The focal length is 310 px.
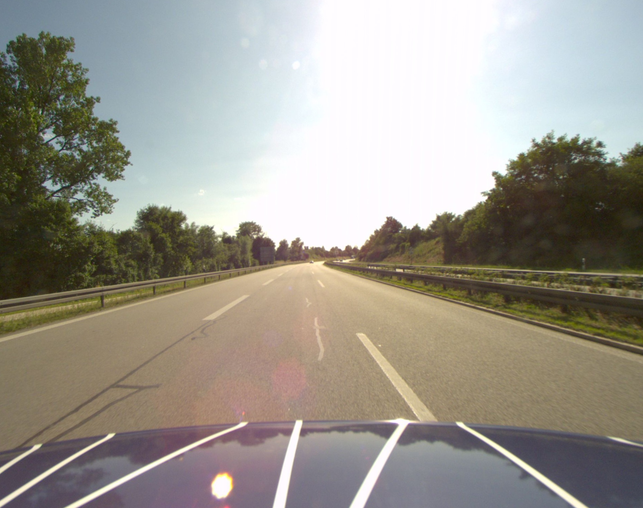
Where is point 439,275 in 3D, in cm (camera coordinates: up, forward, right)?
(-100, 1411, 506)

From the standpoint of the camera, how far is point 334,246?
205ft

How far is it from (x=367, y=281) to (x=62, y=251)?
30.9 m

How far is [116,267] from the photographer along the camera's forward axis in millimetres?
36872

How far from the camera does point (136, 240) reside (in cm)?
4299

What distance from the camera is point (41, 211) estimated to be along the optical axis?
28878mm

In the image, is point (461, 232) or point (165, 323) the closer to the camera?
point (165, 323)

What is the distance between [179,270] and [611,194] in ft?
194

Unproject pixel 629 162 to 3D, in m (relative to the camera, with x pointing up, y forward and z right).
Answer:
(8.24, 31.13, 27.96)

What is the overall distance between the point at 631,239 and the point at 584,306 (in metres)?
28.9

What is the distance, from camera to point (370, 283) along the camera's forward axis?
20807mm

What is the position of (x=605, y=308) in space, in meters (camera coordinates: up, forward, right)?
(-0.99, 6.00, 5.07)

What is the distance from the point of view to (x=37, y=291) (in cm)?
2768

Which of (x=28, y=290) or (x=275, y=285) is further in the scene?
(x=28, y=290)

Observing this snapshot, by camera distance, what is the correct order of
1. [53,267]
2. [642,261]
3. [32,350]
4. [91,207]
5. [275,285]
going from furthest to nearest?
[91,207]
[53,267]
[642,261]
[275,285]
[32,350]

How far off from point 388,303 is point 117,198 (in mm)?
48859

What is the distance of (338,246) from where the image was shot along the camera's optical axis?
62.5 m

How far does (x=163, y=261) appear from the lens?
156ft

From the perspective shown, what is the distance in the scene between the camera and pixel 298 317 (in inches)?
353

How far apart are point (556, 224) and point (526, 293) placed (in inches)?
1344

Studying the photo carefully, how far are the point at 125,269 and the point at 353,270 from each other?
1140 inches

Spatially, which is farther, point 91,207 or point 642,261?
point 91,207

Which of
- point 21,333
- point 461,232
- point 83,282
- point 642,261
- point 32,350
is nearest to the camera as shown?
point 32,350
